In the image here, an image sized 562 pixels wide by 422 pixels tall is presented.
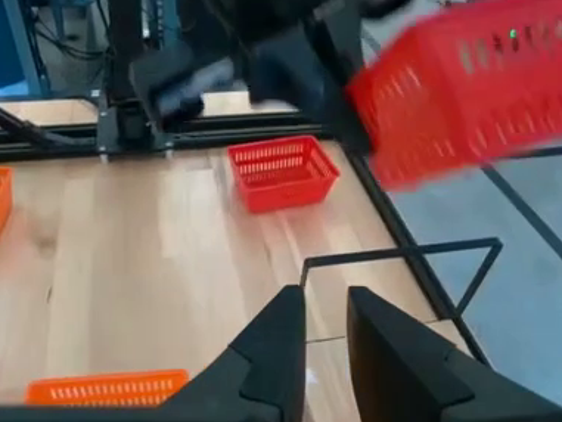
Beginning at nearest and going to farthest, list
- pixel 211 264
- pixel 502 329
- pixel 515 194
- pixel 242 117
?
pixel 211 264 → pixel 242 117 → pixel 502 329 → pixel 515 194

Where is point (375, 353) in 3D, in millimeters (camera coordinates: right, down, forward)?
(16, 25, 81)

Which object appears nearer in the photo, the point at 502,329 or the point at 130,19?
the point at 130,19

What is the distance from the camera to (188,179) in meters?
0.783

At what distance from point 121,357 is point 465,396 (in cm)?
53.8

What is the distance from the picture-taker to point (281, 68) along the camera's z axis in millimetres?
267

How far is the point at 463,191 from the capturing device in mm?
2098

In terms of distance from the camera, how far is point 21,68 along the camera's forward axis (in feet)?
7.039

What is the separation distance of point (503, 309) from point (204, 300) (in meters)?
1.377

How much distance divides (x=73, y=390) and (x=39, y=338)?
0.386ft

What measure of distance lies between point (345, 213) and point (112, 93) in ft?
1.369

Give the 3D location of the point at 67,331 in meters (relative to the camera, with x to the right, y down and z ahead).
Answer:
(-0.255, 0.143, 0.550)

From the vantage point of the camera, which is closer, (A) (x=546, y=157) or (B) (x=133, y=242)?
(B) (x=133, y=242)

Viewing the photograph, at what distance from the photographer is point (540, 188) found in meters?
2.171

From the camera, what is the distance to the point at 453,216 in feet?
6.459

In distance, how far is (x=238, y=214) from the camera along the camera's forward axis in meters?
0.733

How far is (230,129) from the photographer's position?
2.922 ft
